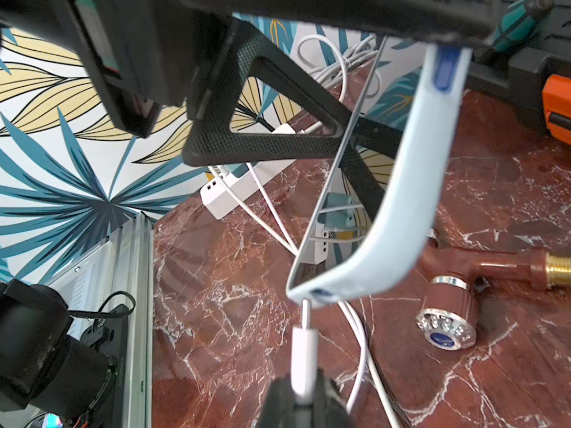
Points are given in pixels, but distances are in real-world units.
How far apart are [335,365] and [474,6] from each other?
0.259 metres

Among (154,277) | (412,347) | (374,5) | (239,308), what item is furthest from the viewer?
(154,277)

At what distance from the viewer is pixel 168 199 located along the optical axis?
0.667 metres

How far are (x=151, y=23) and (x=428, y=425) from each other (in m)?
0.256

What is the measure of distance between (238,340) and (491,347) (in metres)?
0.224

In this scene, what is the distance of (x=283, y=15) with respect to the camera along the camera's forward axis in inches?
2.85

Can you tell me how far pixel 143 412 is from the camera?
1.212 ft

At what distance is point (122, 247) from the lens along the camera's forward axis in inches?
24.10

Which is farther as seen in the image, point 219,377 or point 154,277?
point 154,277

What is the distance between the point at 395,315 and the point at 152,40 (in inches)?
10.31

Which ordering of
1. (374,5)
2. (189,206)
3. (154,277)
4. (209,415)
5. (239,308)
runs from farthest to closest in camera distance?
(189,206) → (154,277) → (239,308) → (209,415) → (374,5)

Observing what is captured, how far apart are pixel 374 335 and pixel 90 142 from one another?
0.520m

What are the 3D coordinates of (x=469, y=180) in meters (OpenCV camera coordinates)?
(0.174, -0.030, 0.326)

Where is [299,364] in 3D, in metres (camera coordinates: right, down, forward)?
(0.004, 0.034, 0.090)

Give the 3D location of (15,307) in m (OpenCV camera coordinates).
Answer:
(-0.232, 0.074, 0.322)

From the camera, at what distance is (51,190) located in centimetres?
60.2

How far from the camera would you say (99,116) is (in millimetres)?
562

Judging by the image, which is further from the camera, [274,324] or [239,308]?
[239,308]

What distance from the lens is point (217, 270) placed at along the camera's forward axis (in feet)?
1.463

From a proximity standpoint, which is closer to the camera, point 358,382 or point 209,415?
point 358,382

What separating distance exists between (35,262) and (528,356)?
741 mm

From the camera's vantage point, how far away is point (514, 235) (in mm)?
273

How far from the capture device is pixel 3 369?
0.305 meters
